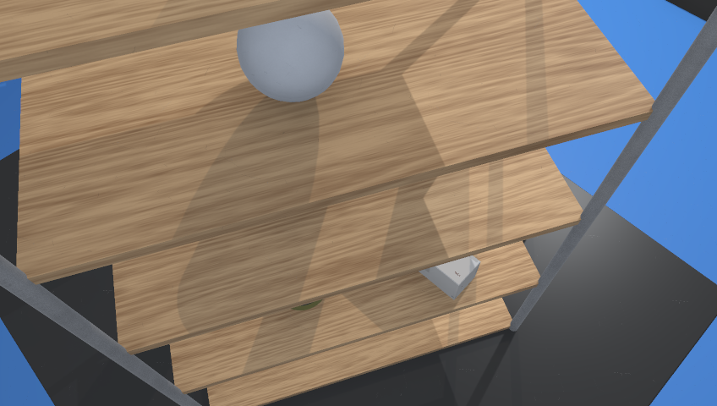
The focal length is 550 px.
farther object (the surface at <706, 211> | the ball at pixel <292, 56>): the surface at <706, 211>
dist the surface at <232, 331> to the ball at pixel <292, 56>: 387 mm
nearer to lens (the surface at <146, 163> / the surface at <232, 331>): the surface at <146, 163>
further back: the surface at <425, 90> or the surface at <325, 357>: the surface at <325, 357>
depth at the surface at <682, 194>: 1641 mm
the surface at <285, 365> camera distance: 758 mm
the surface at <425, 90> to the surface at <706, 211> straight line: 1559 mm
est. distance the surface at <325, 357> to the surface at <146, 163>: 472 mm
